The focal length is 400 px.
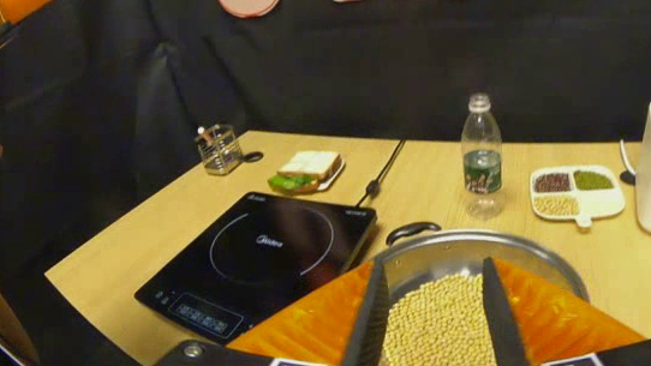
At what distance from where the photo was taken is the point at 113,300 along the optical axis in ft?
2.00

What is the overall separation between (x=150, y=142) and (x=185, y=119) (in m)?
0.17

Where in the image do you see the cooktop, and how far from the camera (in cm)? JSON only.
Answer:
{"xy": [260, 259], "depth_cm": 58.9}

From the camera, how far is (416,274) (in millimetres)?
523

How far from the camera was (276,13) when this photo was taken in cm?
88.4

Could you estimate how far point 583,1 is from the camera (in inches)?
21.94

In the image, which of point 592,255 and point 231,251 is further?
point 231,251

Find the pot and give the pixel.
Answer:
(446, 327)

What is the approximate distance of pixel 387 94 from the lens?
88.6cm

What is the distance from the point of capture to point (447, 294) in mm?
489

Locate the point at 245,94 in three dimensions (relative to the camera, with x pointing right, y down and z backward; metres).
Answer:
(-0.232, -0.274, -1.076)

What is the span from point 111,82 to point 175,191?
1.659ft

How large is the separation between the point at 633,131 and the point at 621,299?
513 millimetres

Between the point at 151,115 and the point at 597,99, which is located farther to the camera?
the point at 151,115

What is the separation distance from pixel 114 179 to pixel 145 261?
1.955ft

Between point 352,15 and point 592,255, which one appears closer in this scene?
point 592,255

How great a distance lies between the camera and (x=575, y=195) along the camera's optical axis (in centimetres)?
56.1

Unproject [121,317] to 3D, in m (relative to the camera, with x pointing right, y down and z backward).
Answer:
(-0.359, 0.269, -0.567)

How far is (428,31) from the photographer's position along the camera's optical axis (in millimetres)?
751
